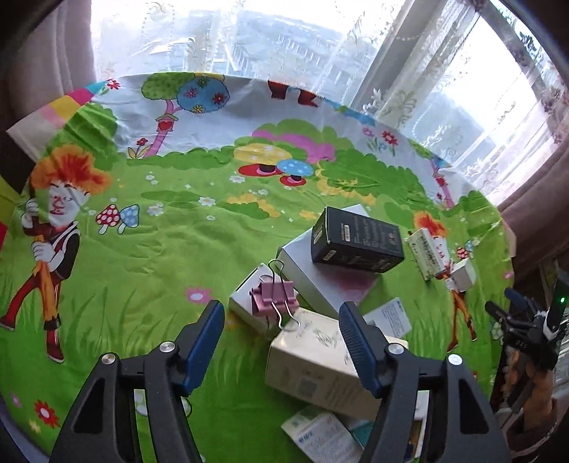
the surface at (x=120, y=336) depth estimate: 0.151 m
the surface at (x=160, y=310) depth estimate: 0.176 m
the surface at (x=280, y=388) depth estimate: 0.145 m
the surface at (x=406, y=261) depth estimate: 0.285 m
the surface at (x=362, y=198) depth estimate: 0.322 m
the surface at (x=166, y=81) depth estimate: 0.286 m
